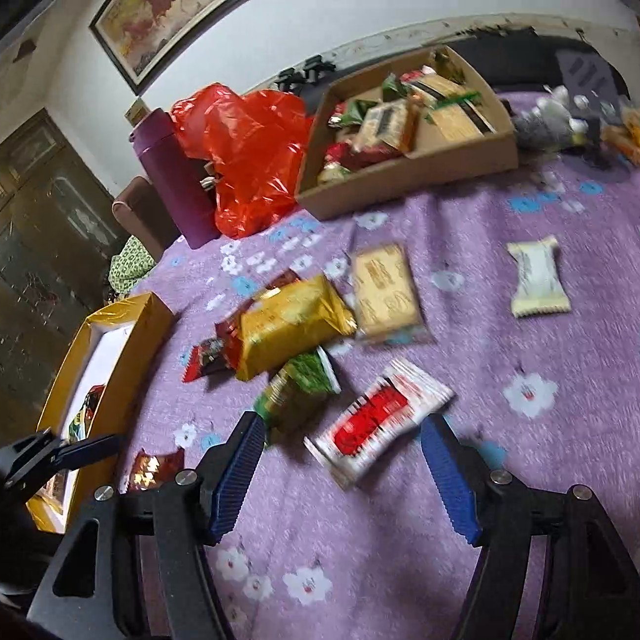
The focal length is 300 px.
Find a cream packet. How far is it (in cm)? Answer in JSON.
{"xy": [539, 276], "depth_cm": 14.0}
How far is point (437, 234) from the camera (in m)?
0.203
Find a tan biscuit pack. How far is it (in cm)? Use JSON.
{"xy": [384, 291], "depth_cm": 18.6}
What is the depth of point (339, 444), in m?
0.140
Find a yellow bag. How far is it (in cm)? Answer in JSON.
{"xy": [290, 328], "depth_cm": 18.0}
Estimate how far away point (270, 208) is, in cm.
32.6
